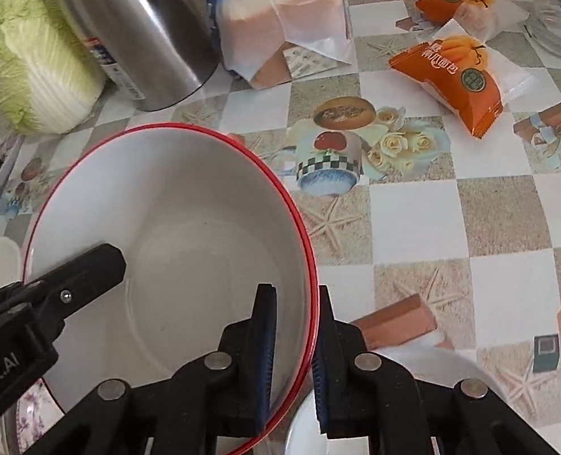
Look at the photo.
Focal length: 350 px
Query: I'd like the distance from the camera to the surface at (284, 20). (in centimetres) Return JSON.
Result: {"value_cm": 24}
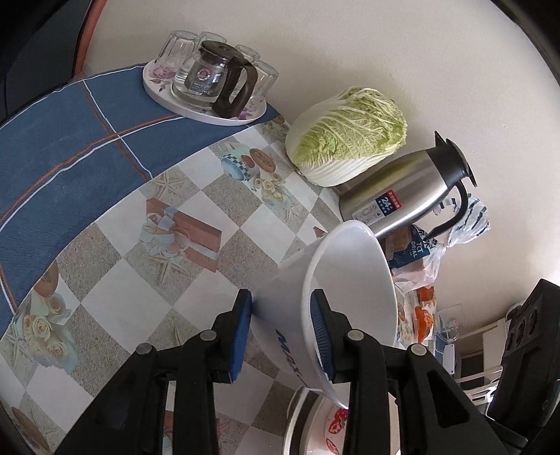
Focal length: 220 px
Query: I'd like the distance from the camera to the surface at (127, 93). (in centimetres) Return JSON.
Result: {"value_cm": 22}
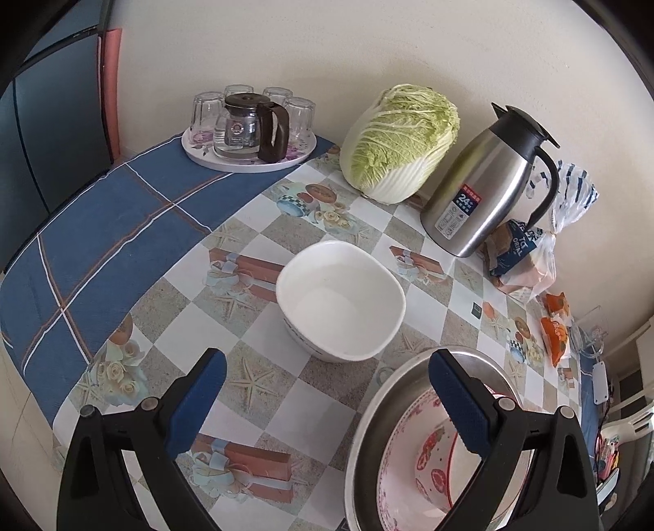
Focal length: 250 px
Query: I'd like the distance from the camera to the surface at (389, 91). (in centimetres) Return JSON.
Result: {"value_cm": 28}
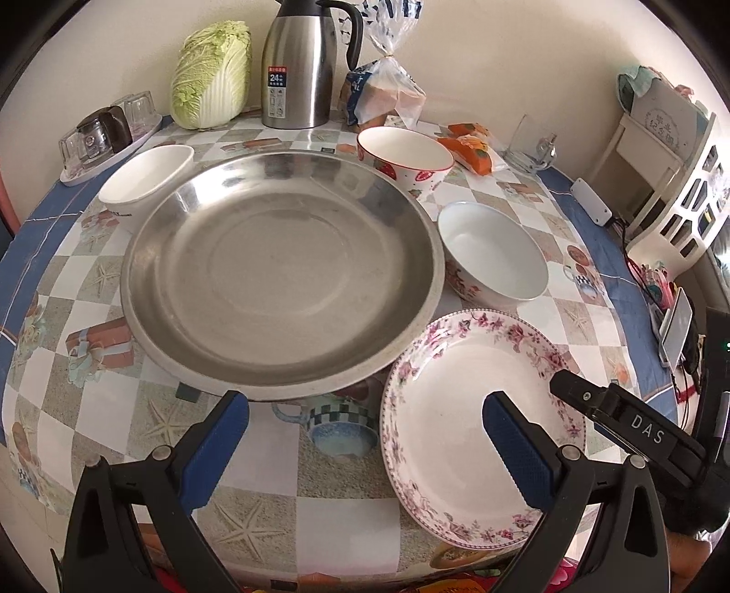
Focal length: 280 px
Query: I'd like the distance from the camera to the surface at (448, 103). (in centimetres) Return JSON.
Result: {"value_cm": 46}
